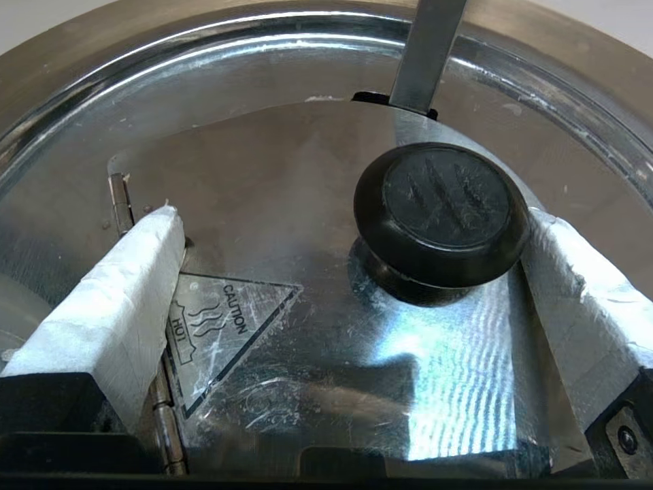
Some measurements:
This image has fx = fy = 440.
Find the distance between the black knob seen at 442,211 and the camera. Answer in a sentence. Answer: The estimated depth of the black knob seen at 442,211 from the camera is 107 millimeters.
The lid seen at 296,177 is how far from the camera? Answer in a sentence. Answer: As far as I can tell, the lid seen at 296,177 is 136 millimeters from the camera.
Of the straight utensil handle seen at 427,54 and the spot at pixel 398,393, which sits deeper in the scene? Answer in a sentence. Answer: Of the straight utensil handle seen at 427,54 and the spot at pixel 398,393, the one with the larger depth is the straight utensil handle seen at 427,54.
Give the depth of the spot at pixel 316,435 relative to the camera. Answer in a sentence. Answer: As far as I can tell, the spot at pixel 316,435 is 102 millimeters from the camera.
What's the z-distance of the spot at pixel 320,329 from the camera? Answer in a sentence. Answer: The picture puts the spot at pixel 320,329 at a depth of 114 millimeters.
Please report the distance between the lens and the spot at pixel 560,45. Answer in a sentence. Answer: The spot at pixel 560,45 has a depth from the camera of 170 millimeters.
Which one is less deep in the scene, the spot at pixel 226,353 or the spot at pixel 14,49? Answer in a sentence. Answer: Between the spot at pixel 14,49 and the spot at pixel 226,353, the nearer to the camera turns out to be the spot at pixel 226,353.
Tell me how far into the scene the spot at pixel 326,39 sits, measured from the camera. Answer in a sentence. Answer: The range from the camera to the spot at pixel 326,39 is 176 millimeters.
